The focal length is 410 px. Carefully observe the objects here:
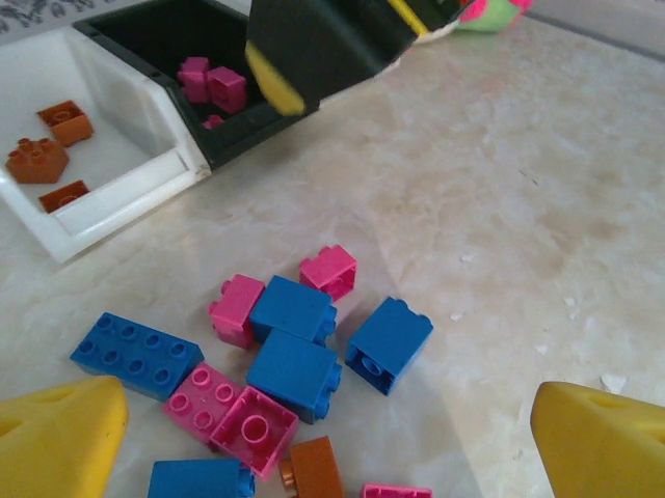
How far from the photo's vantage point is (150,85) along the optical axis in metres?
0.29

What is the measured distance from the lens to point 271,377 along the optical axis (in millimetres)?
208

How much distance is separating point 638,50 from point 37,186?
0.74 metres

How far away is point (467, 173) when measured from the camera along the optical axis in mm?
357

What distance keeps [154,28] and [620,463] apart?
0.46 metres

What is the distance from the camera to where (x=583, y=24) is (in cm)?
58.9

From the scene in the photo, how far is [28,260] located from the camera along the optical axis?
0.29 m

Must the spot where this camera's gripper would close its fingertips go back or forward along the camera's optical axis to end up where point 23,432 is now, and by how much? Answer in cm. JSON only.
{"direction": "back", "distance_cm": 2.7}

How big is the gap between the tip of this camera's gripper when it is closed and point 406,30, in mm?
126

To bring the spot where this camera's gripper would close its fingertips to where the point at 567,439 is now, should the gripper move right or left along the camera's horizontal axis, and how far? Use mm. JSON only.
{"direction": "right", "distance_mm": 48}

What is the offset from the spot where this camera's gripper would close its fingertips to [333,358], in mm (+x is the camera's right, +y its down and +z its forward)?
(3, 22, 121)

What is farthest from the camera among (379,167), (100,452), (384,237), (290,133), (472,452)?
(290,133)

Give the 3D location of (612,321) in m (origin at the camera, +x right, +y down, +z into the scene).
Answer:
(0.191, 0.046, 0.269)

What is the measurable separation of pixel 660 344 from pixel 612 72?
0.37 metres

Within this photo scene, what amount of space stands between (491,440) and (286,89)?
207 millimetres

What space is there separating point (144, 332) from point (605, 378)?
10.79 inches

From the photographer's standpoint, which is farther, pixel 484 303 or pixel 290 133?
pixel 290 133

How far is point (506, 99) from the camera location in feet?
1.43

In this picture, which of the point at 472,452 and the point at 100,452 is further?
the point at 472,452

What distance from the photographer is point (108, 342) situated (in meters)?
0.23

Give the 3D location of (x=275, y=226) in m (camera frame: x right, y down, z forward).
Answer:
(-0.038, -0.020, 0.313)

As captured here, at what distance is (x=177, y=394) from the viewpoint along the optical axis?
20.8 cm

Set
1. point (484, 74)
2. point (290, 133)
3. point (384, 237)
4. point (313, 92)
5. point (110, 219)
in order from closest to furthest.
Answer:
1. point (313, 92)
2. point (110, 219)
3. point (384, 237)
4. point (290, 133)
5. point (484, 74)

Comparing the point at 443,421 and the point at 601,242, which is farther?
the point at 601,242

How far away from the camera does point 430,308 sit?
27.2 cm

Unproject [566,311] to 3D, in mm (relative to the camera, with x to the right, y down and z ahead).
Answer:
(162, 40, 273)

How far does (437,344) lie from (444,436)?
55mm
